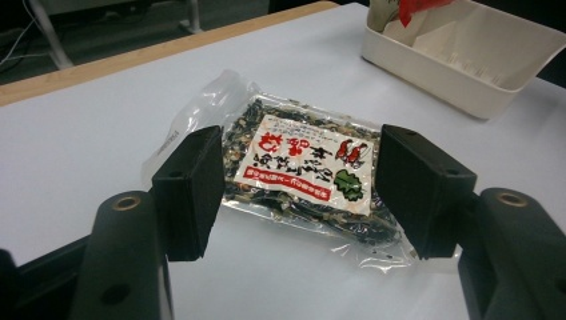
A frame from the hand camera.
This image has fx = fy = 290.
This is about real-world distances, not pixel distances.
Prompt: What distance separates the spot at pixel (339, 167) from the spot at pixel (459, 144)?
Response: About 0.175 meters.

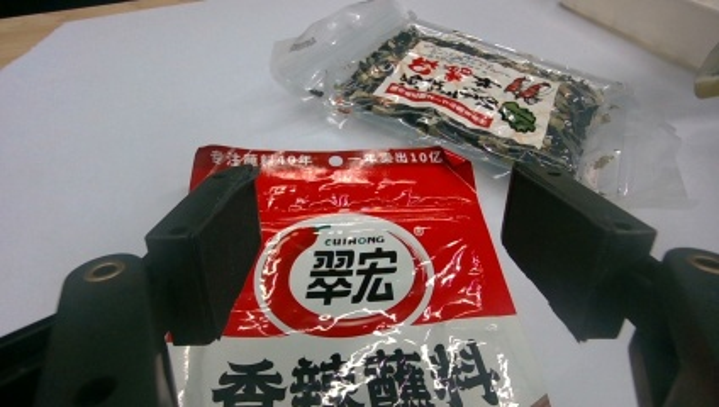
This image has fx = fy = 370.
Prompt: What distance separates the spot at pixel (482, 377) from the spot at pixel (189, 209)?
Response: About 0.131 meters.

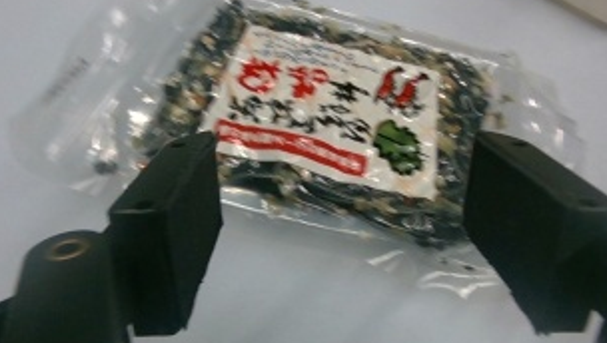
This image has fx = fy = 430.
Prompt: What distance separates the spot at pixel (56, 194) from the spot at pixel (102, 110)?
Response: About 0.045 meters.

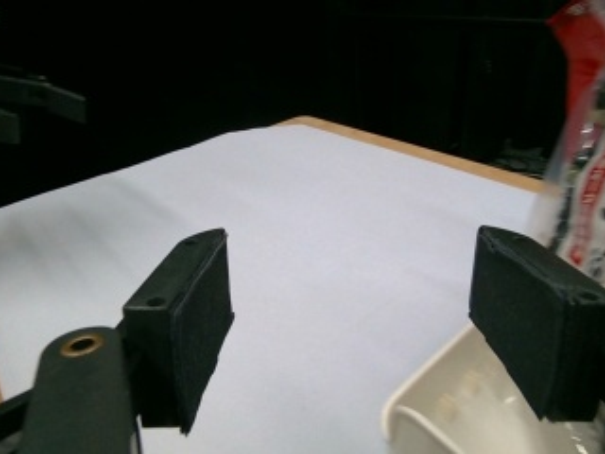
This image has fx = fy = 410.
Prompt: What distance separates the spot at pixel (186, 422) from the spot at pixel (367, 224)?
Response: About 0.371 meters.

